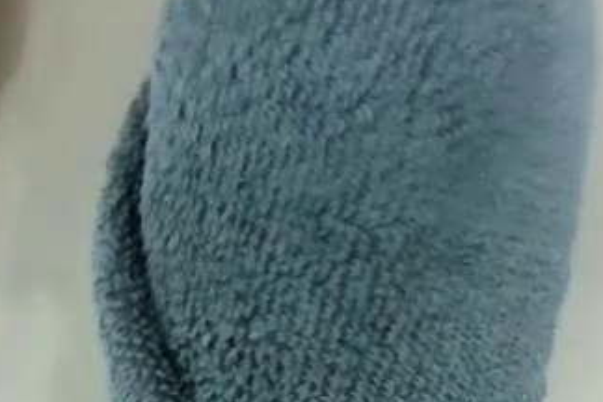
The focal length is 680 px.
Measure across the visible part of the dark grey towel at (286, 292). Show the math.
Actual size ≈ 7.3 cm
Edges: (93, 262), (552, 334)
Size in the image = √((552 − 93)² + (334 − 262)²) = 465 px
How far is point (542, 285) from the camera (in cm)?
9.8
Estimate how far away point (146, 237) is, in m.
0.097
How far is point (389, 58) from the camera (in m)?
0.090
